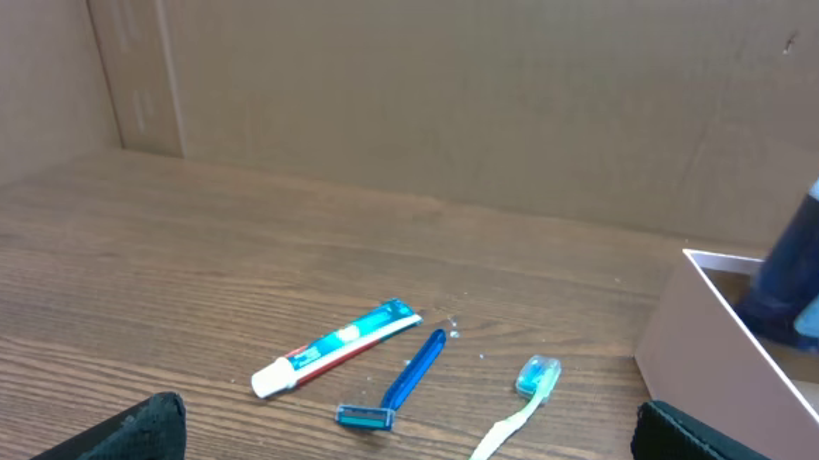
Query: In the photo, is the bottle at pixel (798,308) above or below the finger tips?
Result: Above
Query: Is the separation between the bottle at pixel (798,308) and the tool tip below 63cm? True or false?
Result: True
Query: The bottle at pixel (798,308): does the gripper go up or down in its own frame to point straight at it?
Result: Down
